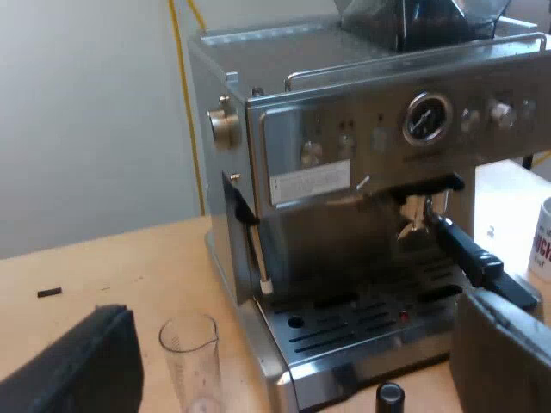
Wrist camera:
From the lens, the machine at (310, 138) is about 0.398 m away.
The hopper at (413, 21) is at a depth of 0.451 m.
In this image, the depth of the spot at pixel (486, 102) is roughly 0.442 m.
